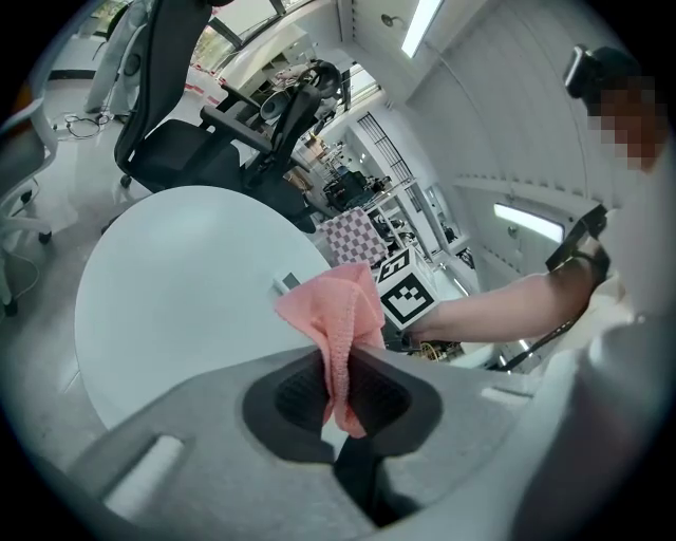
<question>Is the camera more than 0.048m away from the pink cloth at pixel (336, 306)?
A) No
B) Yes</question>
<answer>B</answer>
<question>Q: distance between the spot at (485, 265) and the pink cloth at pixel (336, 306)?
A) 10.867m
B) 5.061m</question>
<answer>B</answer>
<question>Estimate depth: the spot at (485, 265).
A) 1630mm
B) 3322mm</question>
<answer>B</answer>
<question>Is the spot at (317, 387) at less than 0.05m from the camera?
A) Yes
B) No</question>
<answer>B</answer>
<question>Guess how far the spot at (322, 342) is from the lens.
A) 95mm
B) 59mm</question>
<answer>A</answer>
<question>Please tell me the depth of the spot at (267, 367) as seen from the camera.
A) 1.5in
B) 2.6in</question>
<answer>B</answer>
